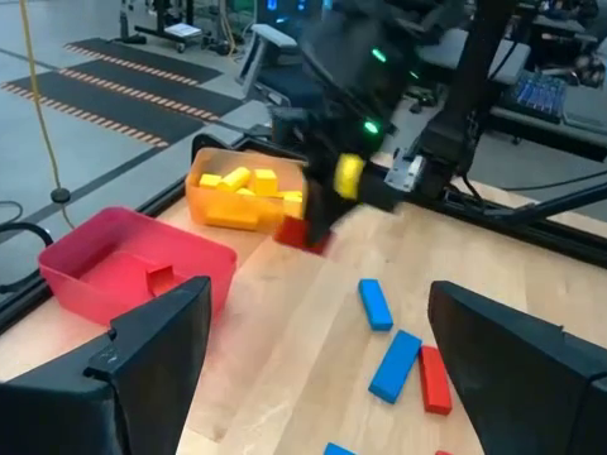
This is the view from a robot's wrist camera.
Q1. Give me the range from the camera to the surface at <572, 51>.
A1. 3.323 meters

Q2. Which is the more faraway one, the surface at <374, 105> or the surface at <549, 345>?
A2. the surface at <374, 105>

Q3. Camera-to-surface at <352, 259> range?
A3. 0.600 meters

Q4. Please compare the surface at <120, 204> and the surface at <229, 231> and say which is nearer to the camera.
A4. the surface at <229, 231>

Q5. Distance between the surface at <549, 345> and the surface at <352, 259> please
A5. 0.531 meters

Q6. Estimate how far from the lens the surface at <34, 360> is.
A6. 0.385 meters

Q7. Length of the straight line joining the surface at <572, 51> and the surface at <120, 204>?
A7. 3.547 meters

